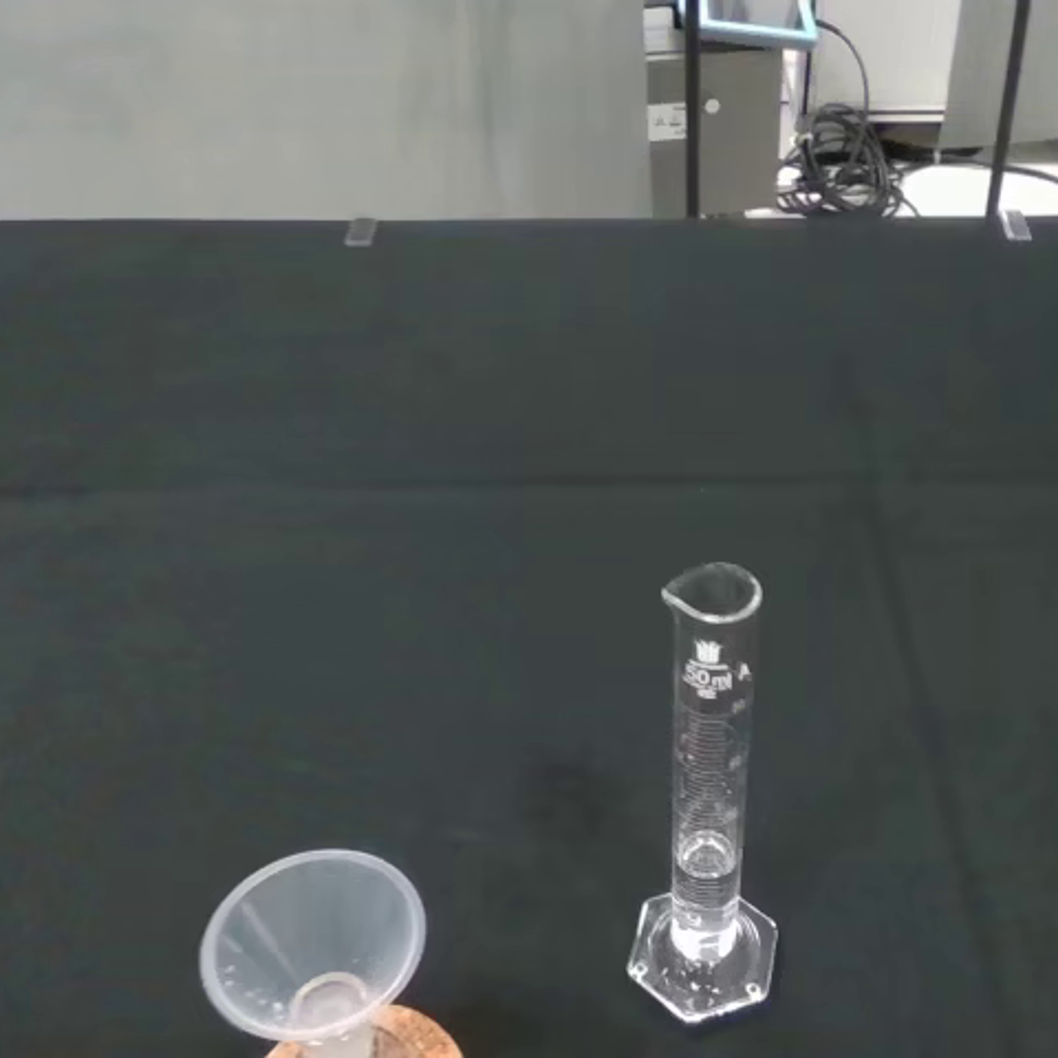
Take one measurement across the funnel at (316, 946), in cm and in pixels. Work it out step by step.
Physical size ≈ 6.3 cm
Edges: (223, 900), (401, 989)
Size in the image = √((401 - 223)² + (989 - 900)²) = 199 px
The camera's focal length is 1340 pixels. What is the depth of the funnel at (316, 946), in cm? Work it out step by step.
Distance = focal length · physical size / size in the image = 1340 · 6.3 / 199 = 42.4 cm
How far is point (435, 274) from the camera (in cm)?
96.8
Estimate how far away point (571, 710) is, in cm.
64.4
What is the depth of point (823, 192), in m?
2.563
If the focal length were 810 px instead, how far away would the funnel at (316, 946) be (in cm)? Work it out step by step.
Distance = focal length · physical size / size in the image = 810 · 6.3 / 199 = 25.6 cm
